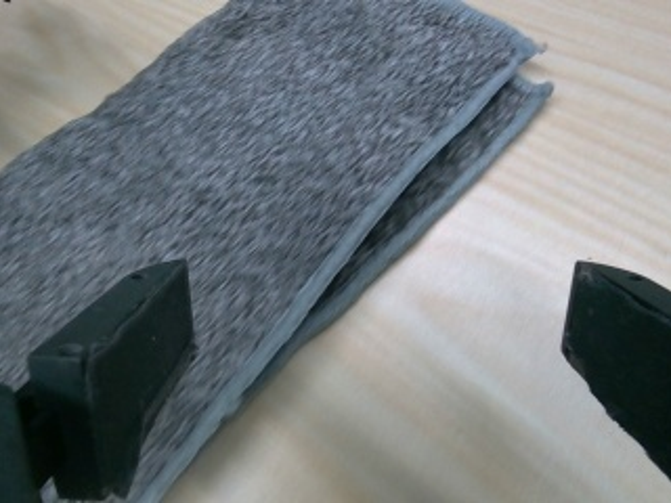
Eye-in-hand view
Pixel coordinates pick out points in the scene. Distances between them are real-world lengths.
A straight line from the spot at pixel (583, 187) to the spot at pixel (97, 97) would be 0.205 metres long.
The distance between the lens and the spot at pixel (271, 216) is 0.151 metres.
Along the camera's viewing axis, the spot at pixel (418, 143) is 0.159 metres out.
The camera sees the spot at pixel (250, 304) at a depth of 0.138 metres.
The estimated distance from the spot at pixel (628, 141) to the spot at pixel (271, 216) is 0.130 metres.
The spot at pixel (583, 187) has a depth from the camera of 0.155 metres.
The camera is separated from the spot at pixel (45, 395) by 0.060 metres.
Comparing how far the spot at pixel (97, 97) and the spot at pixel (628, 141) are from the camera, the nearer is the spot at pixel (628, 141).
